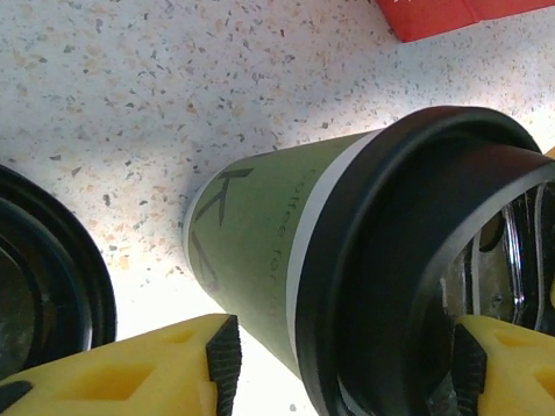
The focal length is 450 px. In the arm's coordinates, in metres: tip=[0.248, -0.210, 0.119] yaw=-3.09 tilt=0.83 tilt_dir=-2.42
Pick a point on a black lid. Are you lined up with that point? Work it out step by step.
Black lid: at (429, 277)
Spot straight below the gripper: (343, 337)
Offset right in the image ≈ 0.002 m
Offset up in the image ≈ 0.016 m
Image right, in the arm's axes = (cos(yaw), sin(yaw)) = (cos(-3.09), sin(-3.09)) = (-0.999, -0.052)
Image up, in the arm's axes = (-sin(yaw), cos(yaw)) = (0.052, -0.999)
Move = offset right * image right + offset up * image up = 0.002 * (-0.999, -0.052) + 0.016 * (0.052, -0.999) = (-0.001, -0.016) m
New position = tip + move = (0.248, -0.210) + (-0.001, -0.016) = (0.247, -0.226) m
Distance to move = sqrt((-0.001)^2 + (-0.016)^2) = 0.016 m
Lined up (within 0.02 m)? 0.016 < 0.02, so yes
